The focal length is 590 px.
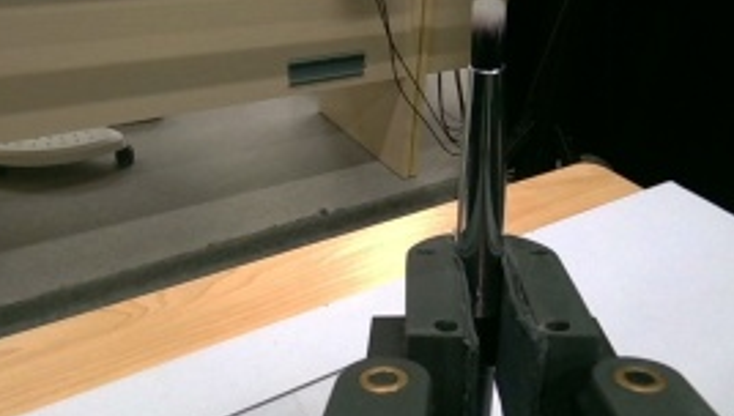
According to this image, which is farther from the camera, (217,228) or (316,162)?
(316,162)

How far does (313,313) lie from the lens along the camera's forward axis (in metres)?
0.409

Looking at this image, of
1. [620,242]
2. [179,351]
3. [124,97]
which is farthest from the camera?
[124,97]

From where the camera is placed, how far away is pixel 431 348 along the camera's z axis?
0.252 ft

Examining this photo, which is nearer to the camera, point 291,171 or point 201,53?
point 201,53

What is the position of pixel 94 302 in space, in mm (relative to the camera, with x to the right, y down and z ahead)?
(-591, 208, 1330)

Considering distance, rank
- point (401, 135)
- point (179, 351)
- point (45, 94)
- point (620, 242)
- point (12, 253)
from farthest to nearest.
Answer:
point (401, 135) > point (12, 253) > point (45, 94) > point (620, 242) > point (179, 351)

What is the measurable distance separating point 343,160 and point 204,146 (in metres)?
0.450

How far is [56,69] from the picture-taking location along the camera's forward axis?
124.2 centimetres

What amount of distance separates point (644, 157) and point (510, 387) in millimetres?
1458

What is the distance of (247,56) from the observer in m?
1.417

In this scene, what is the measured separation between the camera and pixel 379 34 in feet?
5.118

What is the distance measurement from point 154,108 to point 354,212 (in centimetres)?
57.7

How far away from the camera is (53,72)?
1240 mm

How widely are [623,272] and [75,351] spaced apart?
1.332 feet

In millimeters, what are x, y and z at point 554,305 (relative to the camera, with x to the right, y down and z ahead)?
(26, 14, 81)

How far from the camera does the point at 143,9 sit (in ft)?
4.142

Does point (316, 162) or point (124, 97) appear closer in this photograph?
point (124, 97)

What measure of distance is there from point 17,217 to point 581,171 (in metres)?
1.481

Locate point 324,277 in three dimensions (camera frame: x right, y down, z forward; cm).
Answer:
(-3.3, 5.6, 47.3)

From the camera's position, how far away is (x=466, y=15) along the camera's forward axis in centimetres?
166.8

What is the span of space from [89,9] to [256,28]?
1.112 ft

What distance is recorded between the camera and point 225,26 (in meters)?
1.361
